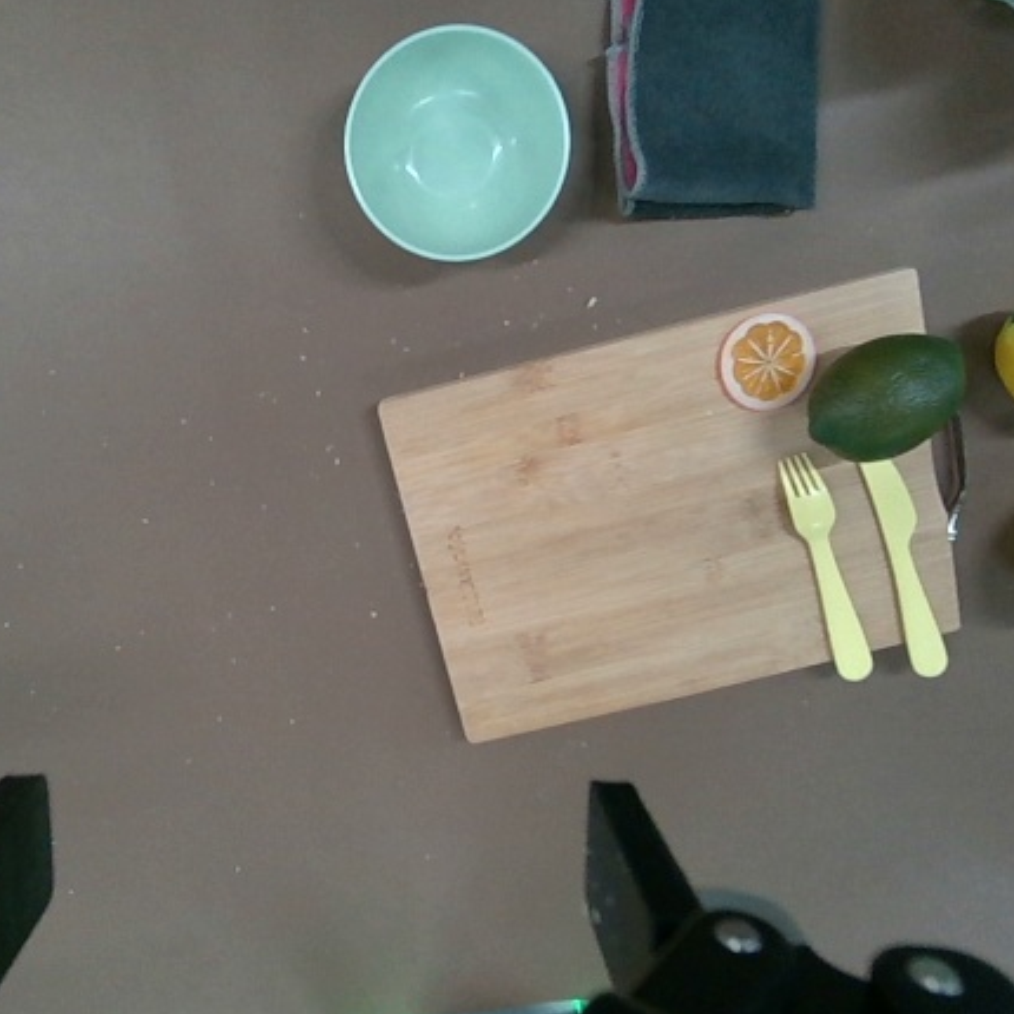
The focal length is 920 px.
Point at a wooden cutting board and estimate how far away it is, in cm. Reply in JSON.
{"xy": [614, 562], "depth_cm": 57.8}
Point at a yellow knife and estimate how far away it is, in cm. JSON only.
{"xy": [887, 489], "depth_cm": 56.0}
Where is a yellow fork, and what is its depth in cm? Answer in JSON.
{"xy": [810, 501], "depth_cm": 55.6}
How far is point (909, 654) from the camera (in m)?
0.602
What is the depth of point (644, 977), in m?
0.102
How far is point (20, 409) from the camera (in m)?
0.579
